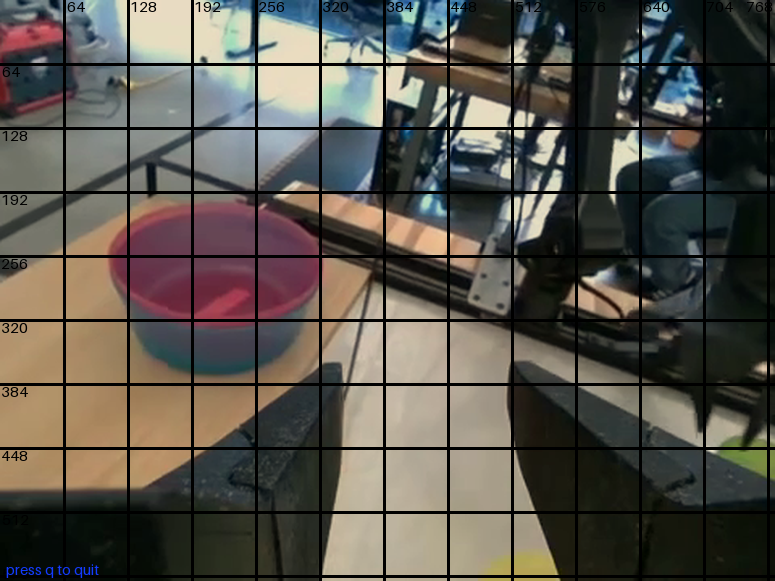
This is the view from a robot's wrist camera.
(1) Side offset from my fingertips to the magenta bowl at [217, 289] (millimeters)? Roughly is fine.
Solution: left: 117
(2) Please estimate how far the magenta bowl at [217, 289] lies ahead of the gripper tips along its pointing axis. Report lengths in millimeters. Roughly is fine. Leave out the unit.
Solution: 227
